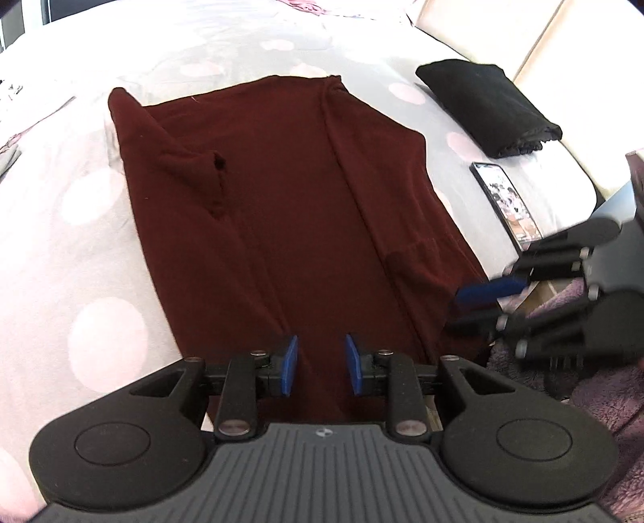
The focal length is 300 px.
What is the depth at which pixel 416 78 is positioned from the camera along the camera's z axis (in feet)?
1.650

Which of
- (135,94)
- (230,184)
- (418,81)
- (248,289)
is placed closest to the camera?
(248,289)

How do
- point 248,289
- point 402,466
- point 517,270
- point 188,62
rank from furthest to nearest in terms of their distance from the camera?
point 188,62
point 248,289
point 517,270
point 402,466

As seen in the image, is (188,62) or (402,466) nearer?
(402,466)

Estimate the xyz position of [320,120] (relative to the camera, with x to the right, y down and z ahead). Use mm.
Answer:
(-3, -173, 321)

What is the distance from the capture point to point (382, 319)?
0.720 feet

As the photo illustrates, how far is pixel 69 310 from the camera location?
0.169m

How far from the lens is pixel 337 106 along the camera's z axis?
329 mm

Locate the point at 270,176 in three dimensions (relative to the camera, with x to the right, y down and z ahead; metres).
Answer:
(-0.049, -0.084, 0.265)

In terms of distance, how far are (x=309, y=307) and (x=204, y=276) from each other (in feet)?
0.255

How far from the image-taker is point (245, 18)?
0.536 metres

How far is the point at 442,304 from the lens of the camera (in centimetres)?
23.1

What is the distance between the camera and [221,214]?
0.752 ft

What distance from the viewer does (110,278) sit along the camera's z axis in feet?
0.627

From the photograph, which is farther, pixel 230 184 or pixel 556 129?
pixel 556 129

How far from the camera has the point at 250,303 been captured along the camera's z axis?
0.194 m

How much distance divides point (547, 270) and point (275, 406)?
7.08 inches

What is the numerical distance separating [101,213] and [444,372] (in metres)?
0.283

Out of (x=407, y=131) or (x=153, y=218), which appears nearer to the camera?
(x=153, y=218)

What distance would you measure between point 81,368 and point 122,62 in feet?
1.696

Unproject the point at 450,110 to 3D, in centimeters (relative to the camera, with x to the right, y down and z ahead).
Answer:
(22.3, -27.7, 44.1)

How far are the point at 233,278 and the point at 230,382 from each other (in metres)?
0.130
